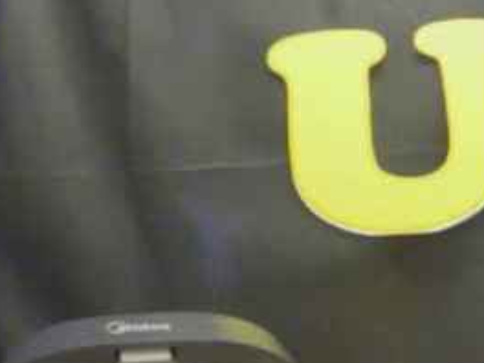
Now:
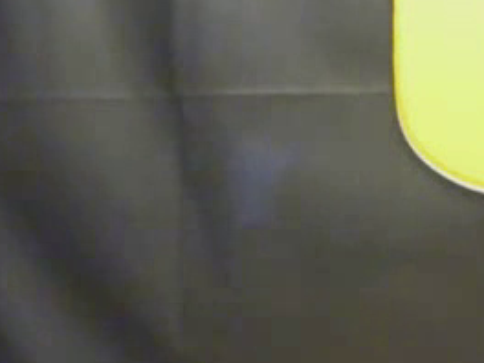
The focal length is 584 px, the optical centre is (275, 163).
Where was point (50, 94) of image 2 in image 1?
[39, 171]
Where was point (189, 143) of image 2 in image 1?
[144, 206]
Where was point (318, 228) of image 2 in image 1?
[241, 265]
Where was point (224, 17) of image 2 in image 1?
[166, 110]
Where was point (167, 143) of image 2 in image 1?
[128, 207]
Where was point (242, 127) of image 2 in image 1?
[182, 193]
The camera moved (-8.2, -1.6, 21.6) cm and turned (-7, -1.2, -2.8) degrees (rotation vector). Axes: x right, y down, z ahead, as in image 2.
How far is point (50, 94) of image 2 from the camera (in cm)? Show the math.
Same point in image 1: (39, 171)
Lens distortion: too large to triangulate
Depth ≈ 67.3 cm
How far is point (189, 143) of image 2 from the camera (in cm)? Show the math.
Same point in image 1: (144, 206)
Lens distortion: too large to triangulate
Depth ≈ 64.7 cm
